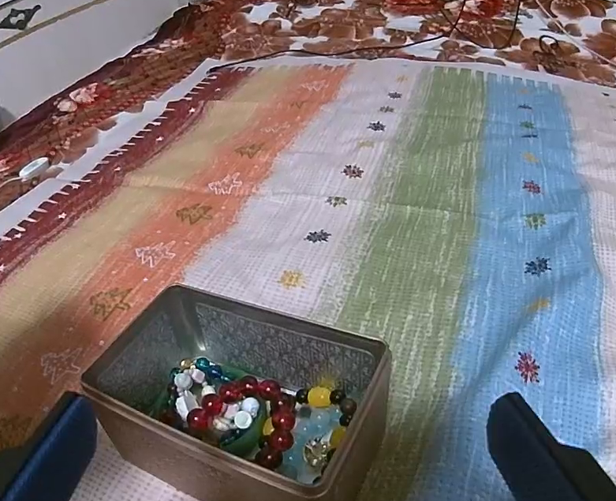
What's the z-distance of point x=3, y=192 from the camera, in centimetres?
55.8
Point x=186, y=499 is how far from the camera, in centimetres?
24.2
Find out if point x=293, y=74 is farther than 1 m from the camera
No
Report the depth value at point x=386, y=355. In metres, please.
0.231
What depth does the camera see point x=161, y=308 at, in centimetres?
28.4
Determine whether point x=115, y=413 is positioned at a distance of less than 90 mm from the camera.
No
